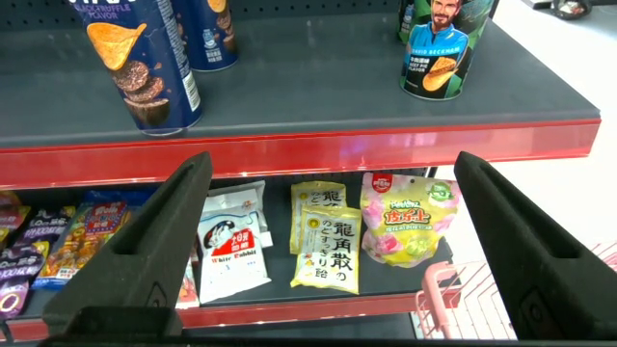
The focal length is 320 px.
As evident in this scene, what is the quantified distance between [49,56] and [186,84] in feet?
0.983

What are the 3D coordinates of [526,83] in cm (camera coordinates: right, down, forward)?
(25.2, -10.3, 36.3)

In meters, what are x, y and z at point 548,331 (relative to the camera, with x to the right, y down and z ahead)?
(0.057, 0.037, 0.075)

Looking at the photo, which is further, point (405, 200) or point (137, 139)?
point (405, 200)

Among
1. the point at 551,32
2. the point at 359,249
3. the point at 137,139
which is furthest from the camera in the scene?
the point at 551,32

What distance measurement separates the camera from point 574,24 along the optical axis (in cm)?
267.8

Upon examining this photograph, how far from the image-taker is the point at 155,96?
0.270m

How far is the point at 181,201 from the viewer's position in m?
0.097

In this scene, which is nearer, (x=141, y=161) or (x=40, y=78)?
(x=141, y=161)

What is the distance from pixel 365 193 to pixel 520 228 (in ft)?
1.650

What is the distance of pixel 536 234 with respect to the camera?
8.6 centimetres

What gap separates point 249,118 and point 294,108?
0.047 metres

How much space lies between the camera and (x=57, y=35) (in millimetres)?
491

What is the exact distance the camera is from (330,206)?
0.737m

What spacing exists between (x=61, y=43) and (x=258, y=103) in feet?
1.170

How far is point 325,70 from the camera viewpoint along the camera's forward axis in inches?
15.06

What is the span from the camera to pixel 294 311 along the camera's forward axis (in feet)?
2.091
